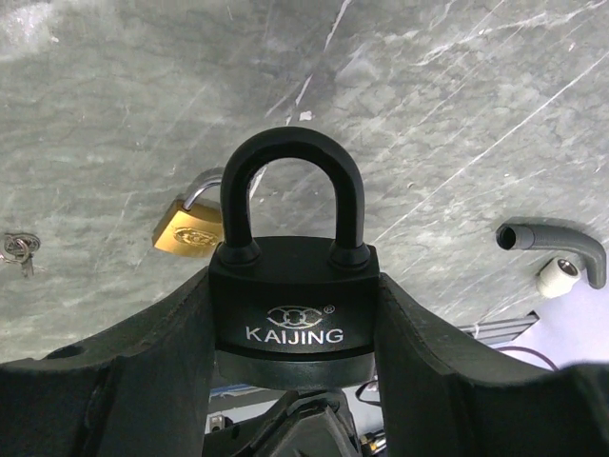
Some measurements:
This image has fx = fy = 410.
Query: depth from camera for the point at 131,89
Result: Around 6.9 inches.
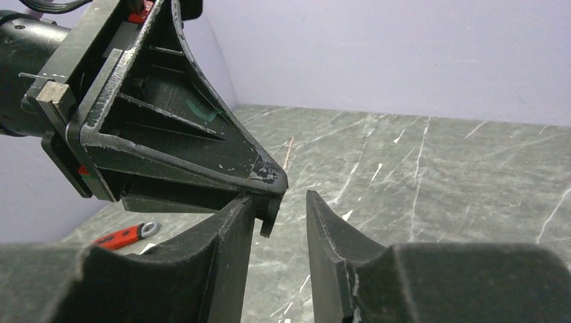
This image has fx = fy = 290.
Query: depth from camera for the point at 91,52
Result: Around 4.8 inches.
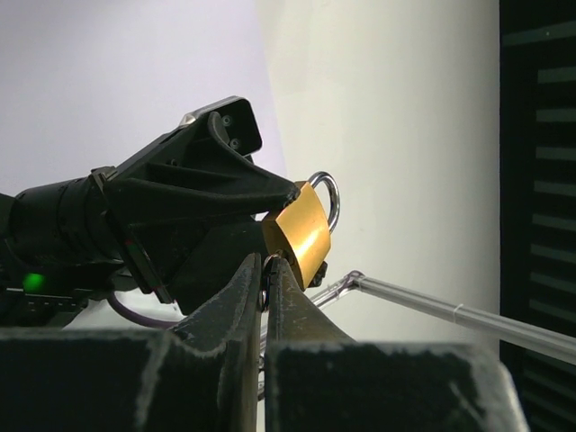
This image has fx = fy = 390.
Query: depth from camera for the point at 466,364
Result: Around 1.3 inches.
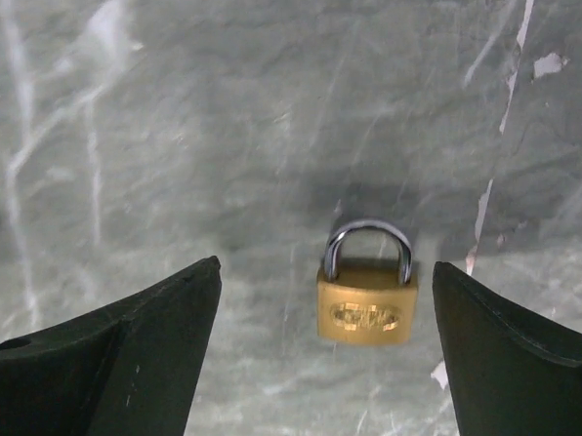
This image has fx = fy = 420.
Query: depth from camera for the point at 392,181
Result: Around 5.3 inches.
